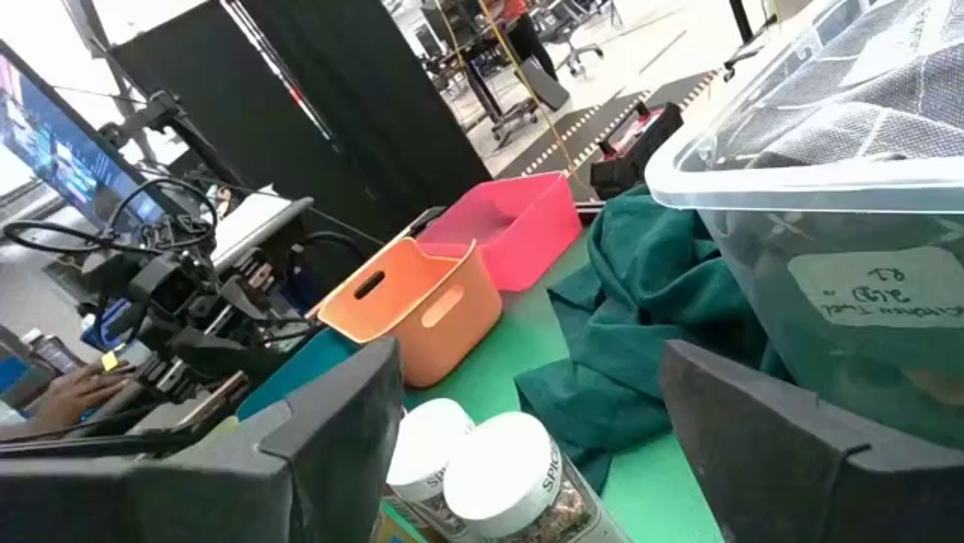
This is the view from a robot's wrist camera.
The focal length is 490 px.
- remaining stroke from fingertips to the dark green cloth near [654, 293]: 17.2 centimetres
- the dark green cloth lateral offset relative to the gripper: 8.9 centimetres right
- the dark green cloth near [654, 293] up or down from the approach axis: down
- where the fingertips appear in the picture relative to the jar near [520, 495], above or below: above
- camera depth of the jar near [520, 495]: 16.1 centimetres
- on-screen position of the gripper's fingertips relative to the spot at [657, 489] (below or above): above
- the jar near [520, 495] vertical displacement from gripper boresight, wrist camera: 6.9 centimetres down
